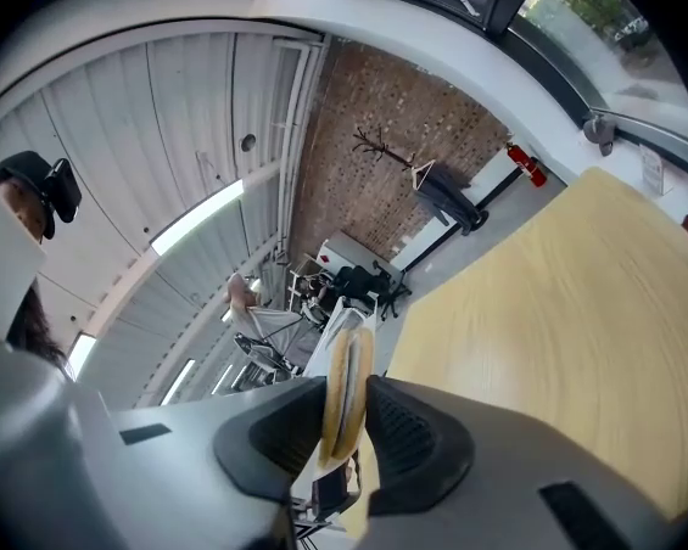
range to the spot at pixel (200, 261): 2426 millimetres
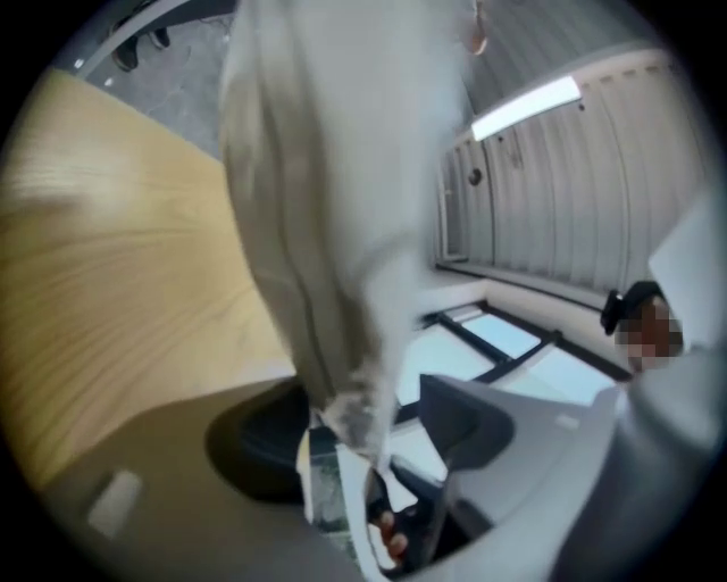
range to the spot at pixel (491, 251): 1939 millimetres
